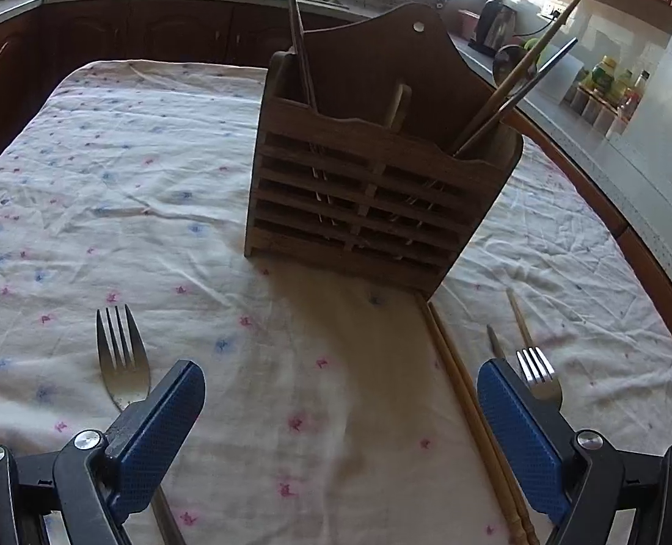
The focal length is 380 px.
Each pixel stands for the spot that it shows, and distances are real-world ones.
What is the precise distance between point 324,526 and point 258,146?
0.672 ft

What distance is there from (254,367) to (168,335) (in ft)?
0.175

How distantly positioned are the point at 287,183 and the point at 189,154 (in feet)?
0.532

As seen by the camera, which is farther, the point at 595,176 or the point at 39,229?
the point at 595,176

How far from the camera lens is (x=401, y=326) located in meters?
0.254

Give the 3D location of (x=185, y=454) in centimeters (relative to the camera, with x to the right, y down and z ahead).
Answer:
(-7.4, 9.0, 16.0)

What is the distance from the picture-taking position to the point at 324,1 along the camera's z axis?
1.001 m

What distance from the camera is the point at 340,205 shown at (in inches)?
9.08

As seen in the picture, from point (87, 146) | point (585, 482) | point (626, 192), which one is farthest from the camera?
point (626, 192)

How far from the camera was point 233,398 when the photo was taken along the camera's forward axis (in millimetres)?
188

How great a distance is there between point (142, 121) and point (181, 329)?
0.271m

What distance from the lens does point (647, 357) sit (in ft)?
0.983

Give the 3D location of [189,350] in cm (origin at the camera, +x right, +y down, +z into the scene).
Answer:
(-8.3, 4.5, 19.9)

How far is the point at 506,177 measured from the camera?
0.201 meters

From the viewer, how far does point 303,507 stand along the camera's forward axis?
0.158m

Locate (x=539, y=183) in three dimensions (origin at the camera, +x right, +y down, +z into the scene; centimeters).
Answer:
(31.3, -13.5, 51.0)

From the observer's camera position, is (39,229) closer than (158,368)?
No

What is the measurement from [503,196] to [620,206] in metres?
0.279

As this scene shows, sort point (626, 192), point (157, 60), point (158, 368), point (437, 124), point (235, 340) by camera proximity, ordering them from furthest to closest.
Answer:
1. point (157, 60)
2. point (626, 192)
3. point (437, 124)
4. point (235, 340)
5. point (158, 368)

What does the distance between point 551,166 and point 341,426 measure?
0.586m

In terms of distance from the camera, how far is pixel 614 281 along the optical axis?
379mm

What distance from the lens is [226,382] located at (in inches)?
7.61

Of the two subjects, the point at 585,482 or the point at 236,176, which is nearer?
the point at 585,482
